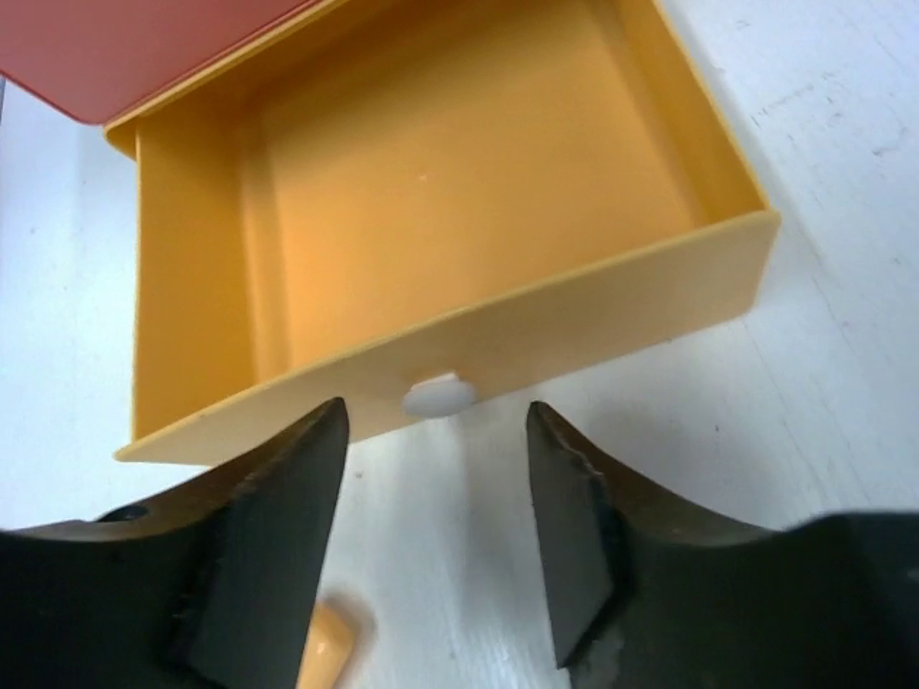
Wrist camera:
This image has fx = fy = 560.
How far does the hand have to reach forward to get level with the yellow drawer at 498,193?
9.8 centimeters
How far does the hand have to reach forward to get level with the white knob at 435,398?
0.8 centimeters
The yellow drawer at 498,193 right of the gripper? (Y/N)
Y
